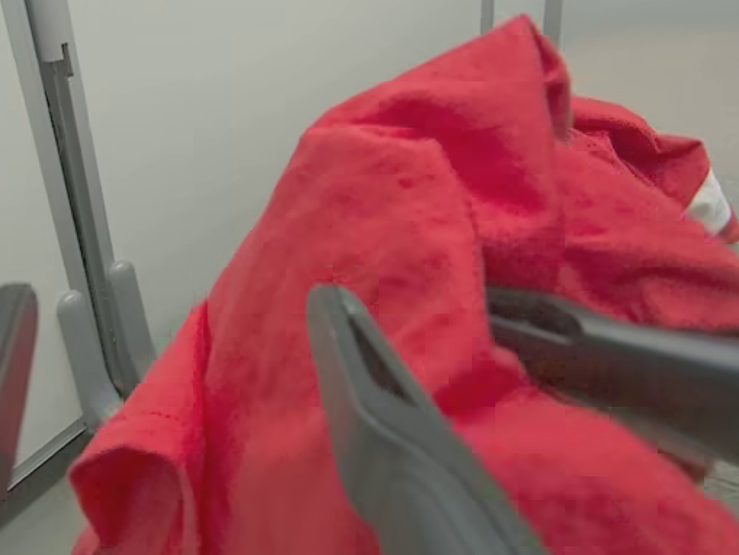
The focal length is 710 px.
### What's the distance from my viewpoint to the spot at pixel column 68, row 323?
Approximately 75.2 centimetres.

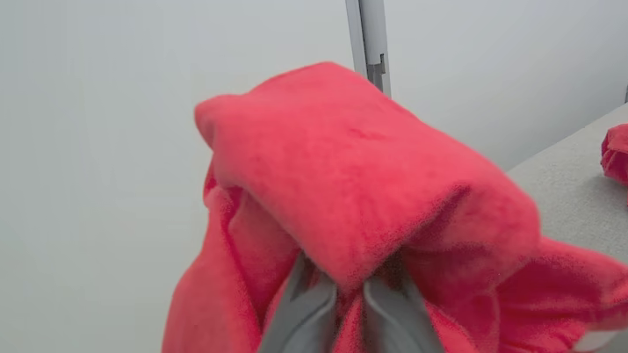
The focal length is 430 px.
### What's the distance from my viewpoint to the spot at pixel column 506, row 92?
Approximately 98.5 centimetres.

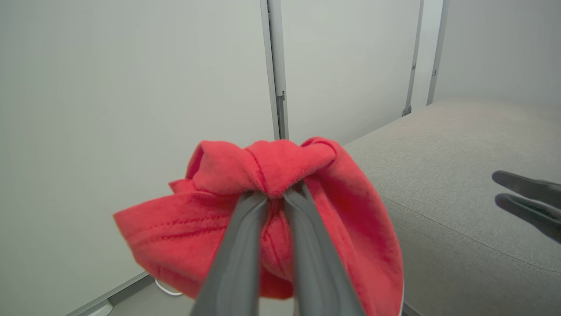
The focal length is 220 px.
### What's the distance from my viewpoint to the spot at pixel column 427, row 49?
Approximately 129.2 centimetres.

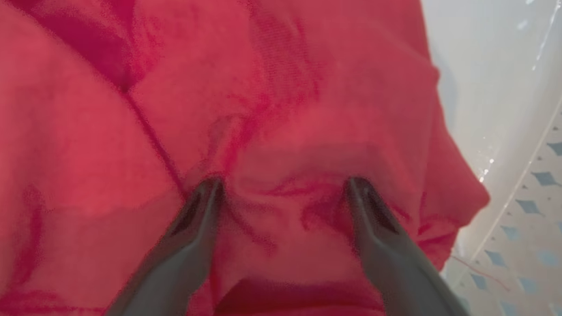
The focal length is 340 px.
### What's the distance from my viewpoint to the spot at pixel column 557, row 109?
Approximately 10.9 centimetres.

